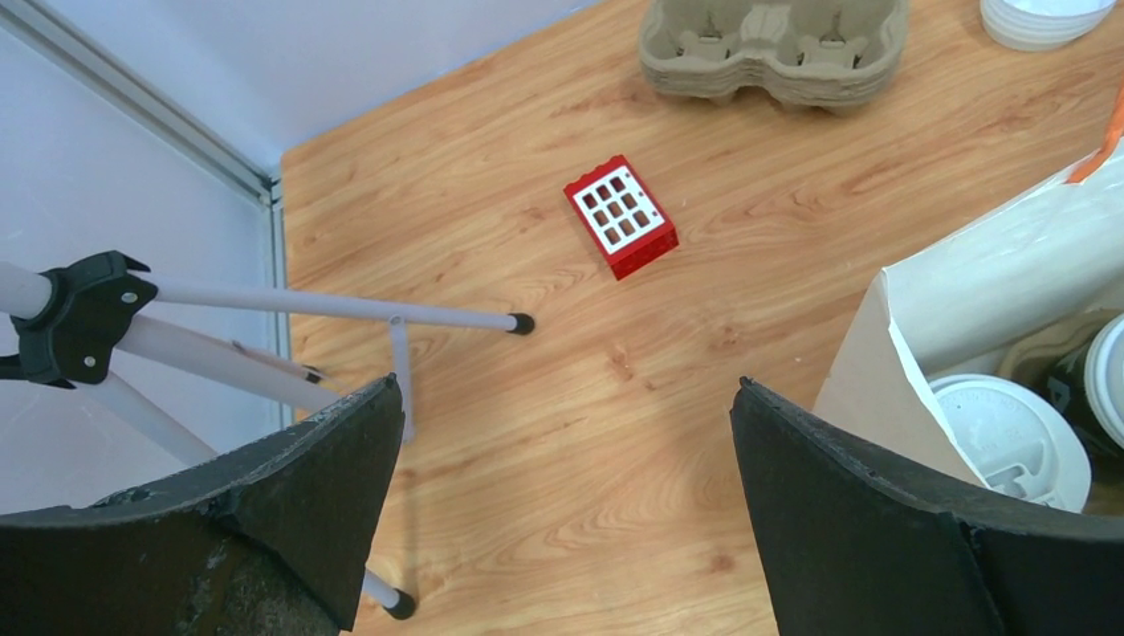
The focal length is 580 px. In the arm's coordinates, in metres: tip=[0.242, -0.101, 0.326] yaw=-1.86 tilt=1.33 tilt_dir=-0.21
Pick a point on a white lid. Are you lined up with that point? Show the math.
White lid: pixel (1017, 440)
Going straight down, the gripper lands at: (694, 516)
Offset right in the image ≈ 0.173 m
Offset up in the image ≈ 0.020 m
Image right, in the arm's axes = (cos(yaw), sin(yaw)) = (cos(-1.86), sin(-1.86)) = (-0.285, -0.958)
Image up, in the arm's axes = (-sin(yaw), cos(yaw)) = (0.958, -0.285)
Move = offset right × image right + offset up × image up = 0.173 × (-0.285, -0.958) + 0.020 × (0.958, -0.285) = (-0.030, -0.171) m
Target = tip + move = (0.242, -0.101) + (-0.030, -0.171) = (0.212, -0.272) m
Distance to move = √((-0.030)² + (-0.171)²) = 0.174 m
Lined up (within 0.02 m)? 0.174 ≥ 0.02, so no
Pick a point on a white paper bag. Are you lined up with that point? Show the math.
White paper bag: pixel (1027, 265)
Going straight down, the gripper lands at: (694, 516)
Offset right in the image ≈ 0.165 m
Offset up in the image ≈ 0.077 m
Image right, in the arm's axes = (cos(yaw), sin(yaw)) = (cos(-1.86), sin(-1.86)) = (-0.285, -0.958)
Image up, in the arm's axes = (-sin(yaw), cos(yaw)) = (0.958, -0.285)
Move = offset right × image right + offset up × image up = 0.165 × (-0.285, -0.958) + 0.077 × (0.958, -0.285) = (0.027, -0.180) m
Target = tip + move = (0.242, -0.101) + (0.027, -0.180) = (0.269, -0.281) m
Distance to move = √(0.027² + (-0.180)²) = 0.182 m
Lined up (within 0.02 m)? 0.182 ≥ 0.02, so no
